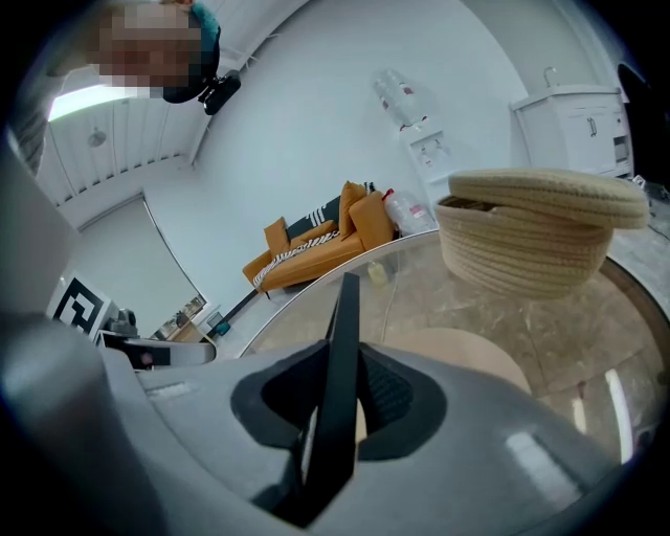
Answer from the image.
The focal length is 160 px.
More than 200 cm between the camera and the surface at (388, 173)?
No.
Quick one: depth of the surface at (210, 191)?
230 cm.
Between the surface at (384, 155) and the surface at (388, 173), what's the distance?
16 cm.
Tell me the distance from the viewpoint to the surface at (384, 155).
122 cm.
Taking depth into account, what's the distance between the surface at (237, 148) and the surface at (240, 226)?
126 cm.
